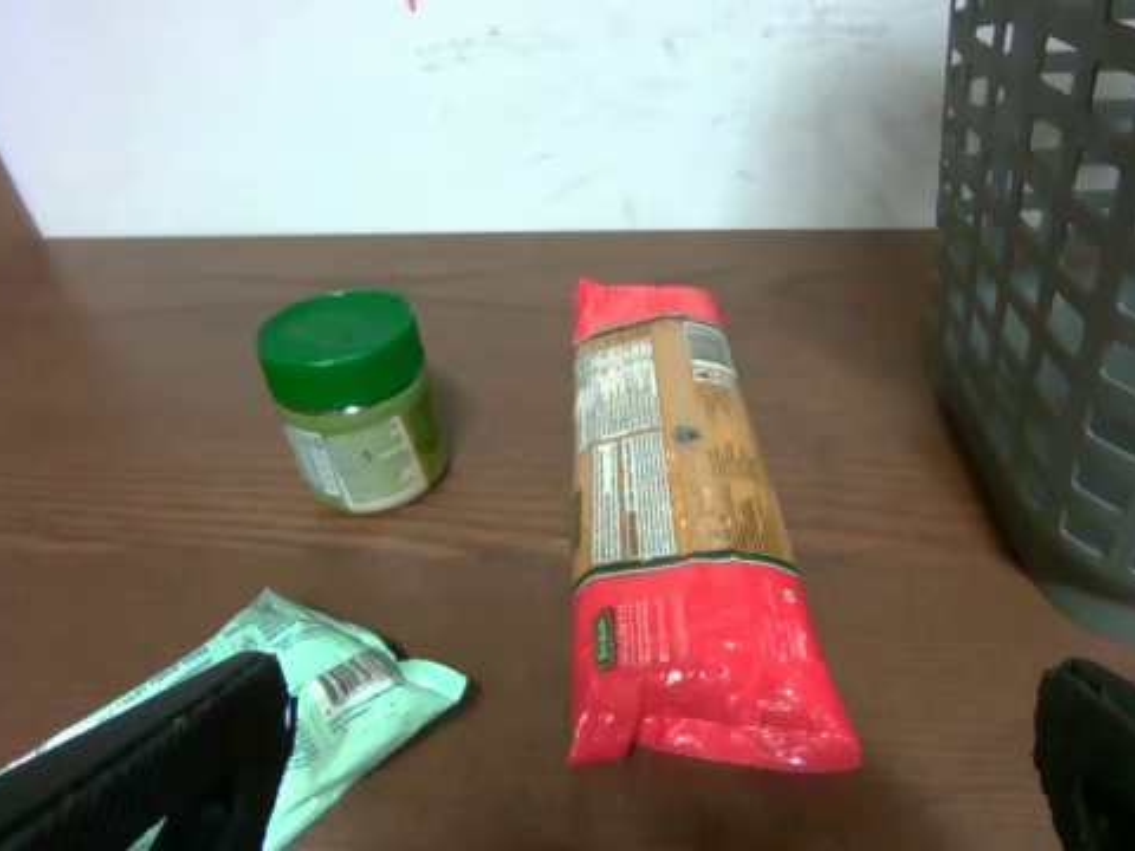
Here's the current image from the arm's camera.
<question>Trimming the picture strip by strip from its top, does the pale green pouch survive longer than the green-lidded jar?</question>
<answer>Yes.</answer>
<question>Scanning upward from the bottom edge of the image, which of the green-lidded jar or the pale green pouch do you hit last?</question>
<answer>The green-lidded jar.</answer>
